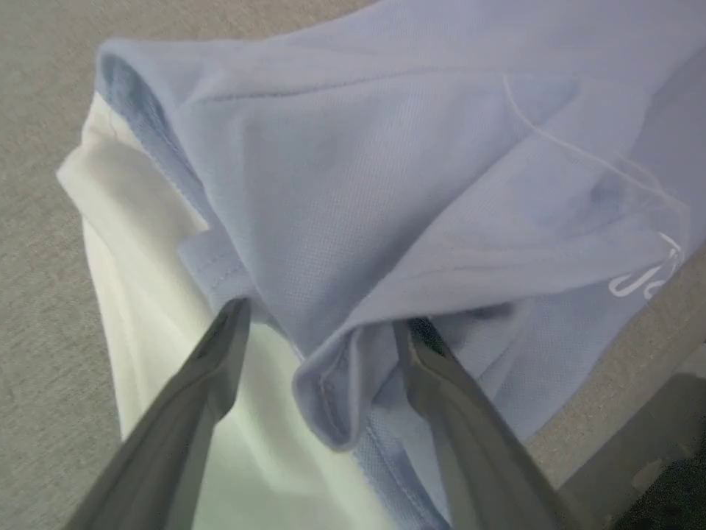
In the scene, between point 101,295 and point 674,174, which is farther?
point 674,174

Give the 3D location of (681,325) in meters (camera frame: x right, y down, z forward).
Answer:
(0.146, 0.027, 0.159)

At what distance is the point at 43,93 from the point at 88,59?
0.092ft

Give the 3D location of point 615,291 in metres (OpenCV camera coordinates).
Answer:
(0.100, 0.010, 0.139)

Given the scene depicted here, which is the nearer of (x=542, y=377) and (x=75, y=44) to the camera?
(x=542, y=377)

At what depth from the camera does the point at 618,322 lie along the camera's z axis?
0.453 ft

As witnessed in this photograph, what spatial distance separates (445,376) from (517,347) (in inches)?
2.63

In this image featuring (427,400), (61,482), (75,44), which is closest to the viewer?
(427,400)

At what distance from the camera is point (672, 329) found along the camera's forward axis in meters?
0.158

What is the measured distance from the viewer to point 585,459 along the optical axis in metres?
0.143

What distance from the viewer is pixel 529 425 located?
0.417 feet

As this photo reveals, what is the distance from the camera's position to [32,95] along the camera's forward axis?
0.167 m

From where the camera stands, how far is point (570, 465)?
0.141 meters

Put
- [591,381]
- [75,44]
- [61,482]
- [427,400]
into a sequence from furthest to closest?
[75,44] → [591,381] → [61,482] → [427,400]

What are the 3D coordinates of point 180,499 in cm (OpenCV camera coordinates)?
(-3.1, 4.2, 6.0)

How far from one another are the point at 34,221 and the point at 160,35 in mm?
113

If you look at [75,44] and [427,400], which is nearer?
[427,400]

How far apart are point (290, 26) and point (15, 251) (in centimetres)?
16.0

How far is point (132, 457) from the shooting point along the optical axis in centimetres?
5.7

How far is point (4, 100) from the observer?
16.7 cm

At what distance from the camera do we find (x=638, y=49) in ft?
0.576

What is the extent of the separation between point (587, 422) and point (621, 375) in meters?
0.026

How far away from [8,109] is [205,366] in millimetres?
190
